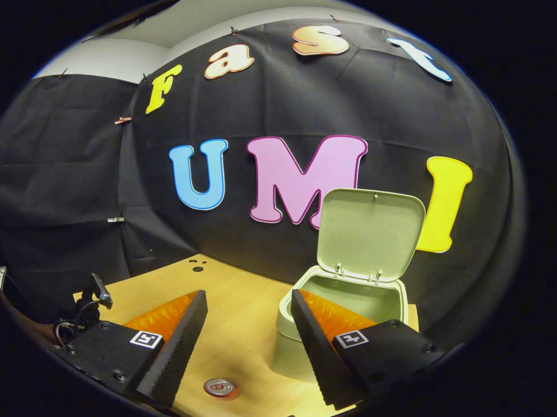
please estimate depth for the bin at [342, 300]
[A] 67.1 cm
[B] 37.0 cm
[B]
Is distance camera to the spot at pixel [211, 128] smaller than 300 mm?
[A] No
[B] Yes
[A]
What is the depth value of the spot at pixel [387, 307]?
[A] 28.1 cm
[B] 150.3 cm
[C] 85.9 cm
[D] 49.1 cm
[A]
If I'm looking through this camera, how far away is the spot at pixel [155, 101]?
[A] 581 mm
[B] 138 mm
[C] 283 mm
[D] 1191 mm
[A]
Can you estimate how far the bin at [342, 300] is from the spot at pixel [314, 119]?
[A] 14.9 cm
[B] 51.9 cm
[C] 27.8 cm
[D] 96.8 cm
[B]
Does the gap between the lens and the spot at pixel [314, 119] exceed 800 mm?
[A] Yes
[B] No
[B]
